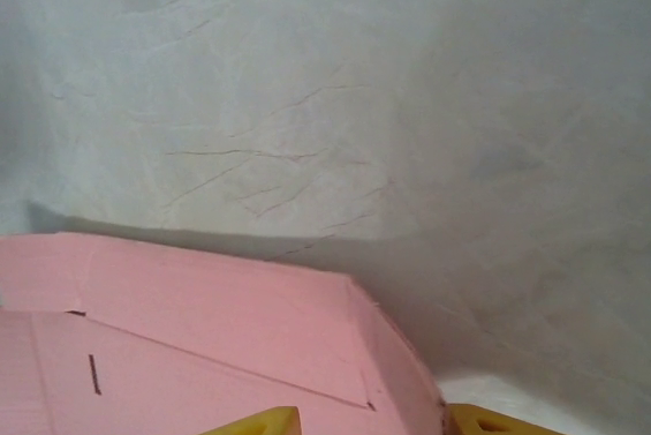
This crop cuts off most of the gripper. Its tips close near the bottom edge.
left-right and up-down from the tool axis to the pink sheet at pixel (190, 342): left 62 millimeters, then down 23 millimeters
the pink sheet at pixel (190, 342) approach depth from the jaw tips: 61 millimeters
